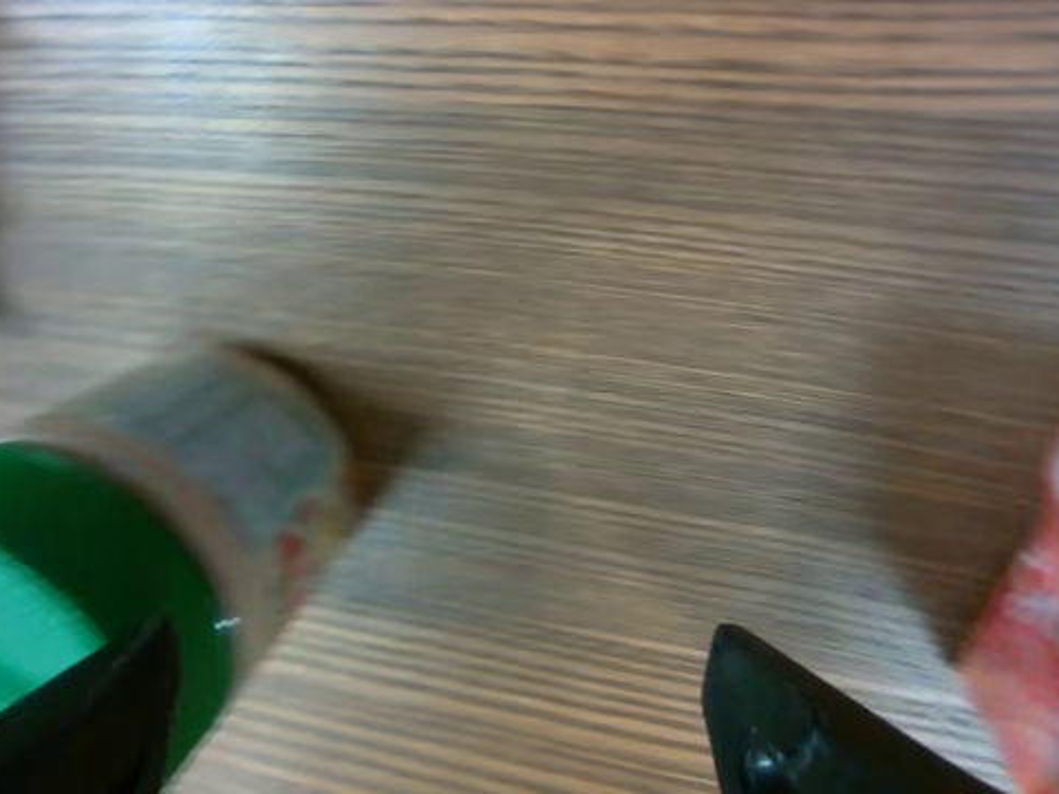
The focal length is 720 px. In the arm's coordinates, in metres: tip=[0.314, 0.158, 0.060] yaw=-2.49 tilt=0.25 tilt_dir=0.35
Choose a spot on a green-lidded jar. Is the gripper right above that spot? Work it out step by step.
Green-lidded jar: at (155, 508)
Going straight down, the gripper lands at: (518, 443)
Gap right in the picture ≈ -0.048 m
Gap up in the picture ≈ 0.010 m (measured parallel to the ground, though from here the point appears below the landing spot)
Picture right, in the arm's axes = (cos(yaw), sin(yaw)) = (cos(-2.49), sin(-2.49)) = (-0.795, -0.606)
Picture up, in the arm's axes = (-sin(yaw), cos(yaw)) = (0.606, -0.795)
Move = gap right · picture right + gap up · picture up = -0.048 · (-0.795, -0.606) + 0.010 · (0.606, -0.795) = (0.044, 0.021) m
New position = tip + move = (0.314, 0.158) + (0.044, 0.021) = (0.358, 0.179) m
Distance to move = √(0.044² + 0.021²) = 0.049 m
Lined up (within 0.02 m)? 0.049 ≥ 0.02, so no
